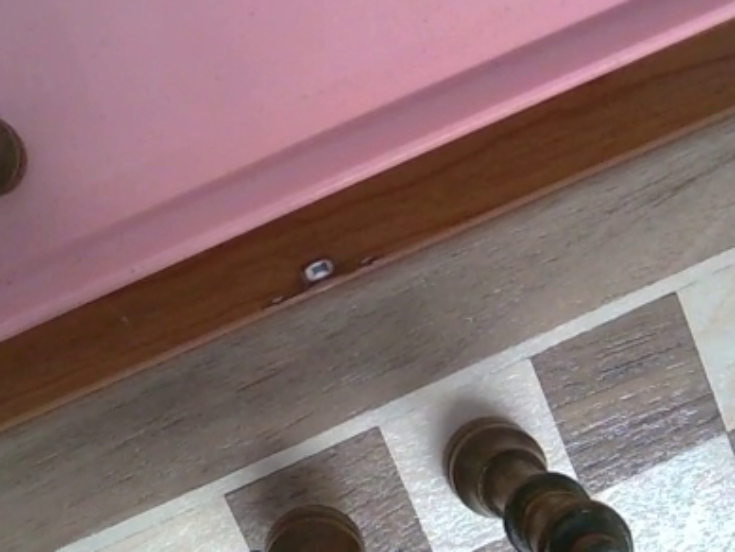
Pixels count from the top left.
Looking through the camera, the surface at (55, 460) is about 4.9 inches away.
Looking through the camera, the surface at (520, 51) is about 6.2 inches away.
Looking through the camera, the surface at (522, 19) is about 6.3 inches away.
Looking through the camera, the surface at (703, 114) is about 6.6 inches away.
